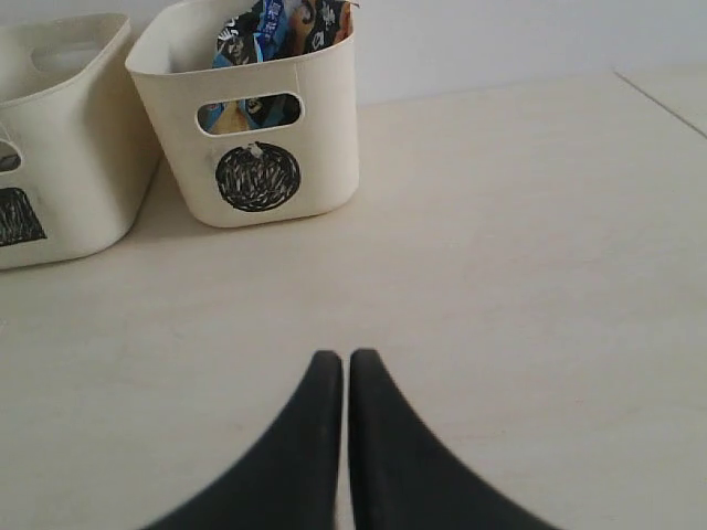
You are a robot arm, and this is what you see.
(1) Is point 350,255 more in the foreground than point 684,130?
Solution: yep
(2) At what distance from the camera does point 303,406 appear?
Solution: 0.09 m
(3) the depth at the square bin at 55,155?
Solution: 0.41 m
(4) Could you estimate how far the circle bin at 260,145 is from the camera?
Solution: 0.42 m
